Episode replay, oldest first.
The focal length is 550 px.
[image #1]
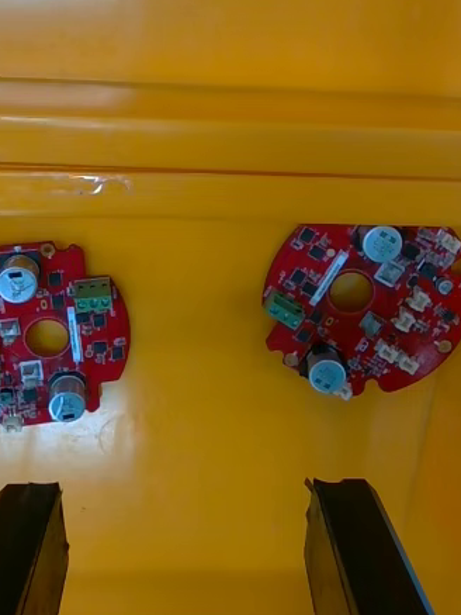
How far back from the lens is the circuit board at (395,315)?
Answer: The depth is 10.1 in.
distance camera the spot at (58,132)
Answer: Looks like 6.3 in.
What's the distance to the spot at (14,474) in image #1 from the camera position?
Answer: It's 11.6 in away.
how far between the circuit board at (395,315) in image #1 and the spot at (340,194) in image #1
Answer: I'd say 3.9 in.
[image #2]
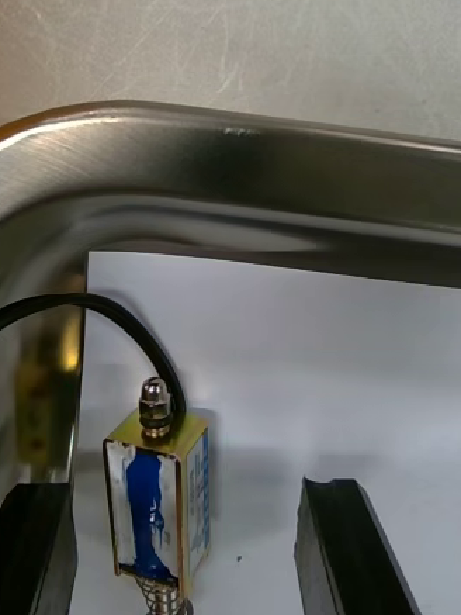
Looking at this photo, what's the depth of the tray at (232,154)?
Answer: Looks like 2.6 in.
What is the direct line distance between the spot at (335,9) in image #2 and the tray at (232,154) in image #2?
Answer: Straight line: 1.7 in.
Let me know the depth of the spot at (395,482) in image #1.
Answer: Roughly 12.5 in from the viewpoint.
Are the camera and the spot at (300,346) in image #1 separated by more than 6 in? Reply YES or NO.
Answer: YES.
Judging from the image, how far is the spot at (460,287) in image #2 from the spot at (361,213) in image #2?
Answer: That's roughly 1.8 in.
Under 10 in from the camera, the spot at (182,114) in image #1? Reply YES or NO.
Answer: YES.
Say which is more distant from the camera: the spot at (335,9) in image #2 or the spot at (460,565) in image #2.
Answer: The spot at (460,565) in image #2 sits farther back.
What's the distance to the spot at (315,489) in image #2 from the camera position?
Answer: 3.9 in or so.
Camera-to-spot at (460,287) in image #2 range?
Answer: Approximately 4.2 in.
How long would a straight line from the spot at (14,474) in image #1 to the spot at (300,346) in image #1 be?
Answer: Somewhere around 6.5 in.
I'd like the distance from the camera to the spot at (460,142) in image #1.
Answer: Looks like 6.7 in.
